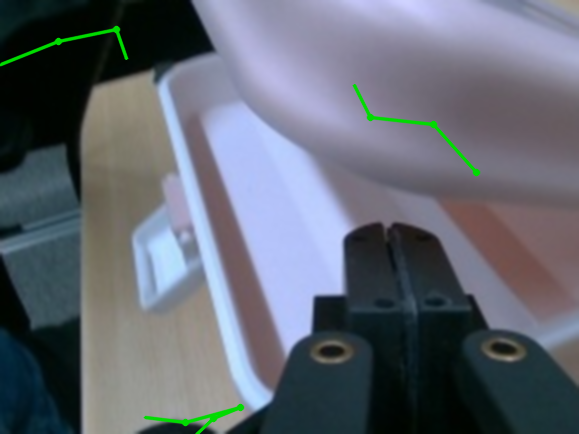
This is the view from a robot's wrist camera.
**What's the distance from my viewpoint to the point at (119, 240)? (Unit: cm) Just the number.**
38.7

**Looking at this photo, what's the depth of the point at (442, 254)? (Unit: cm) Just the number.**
9.1

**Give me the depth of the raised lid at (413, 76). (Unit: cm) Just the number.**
6.9

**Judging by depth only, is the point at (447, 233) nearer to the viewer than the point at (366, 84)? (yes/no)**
No.

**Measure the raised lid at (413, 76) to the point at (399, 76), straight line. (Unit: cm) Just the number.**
0.2

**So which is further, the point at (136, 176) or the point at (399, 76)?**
point at (136, 176)

